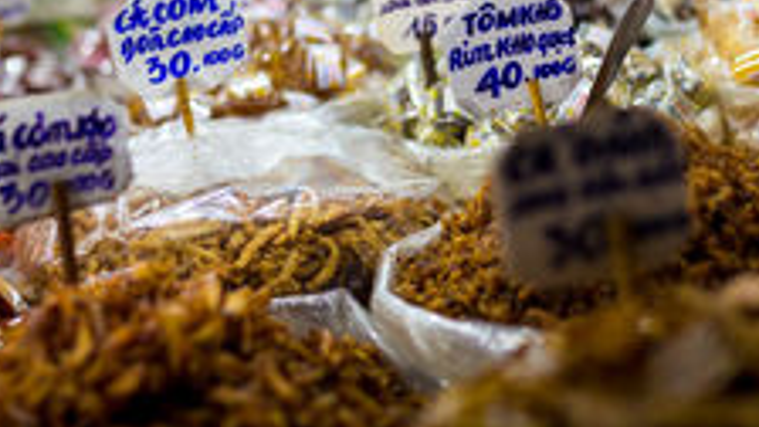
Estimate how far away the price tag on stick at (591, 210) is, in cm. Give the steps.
Edges: (490, 198), (689, 198)
Real size ≈ 20.1 cm
Size in the image = 689 - 490 = 199 px
Focal length ≈ 1230 px
Distance = focal length · real size / size in the image = 1230 · 20.1 / 199 = 124.2 cm
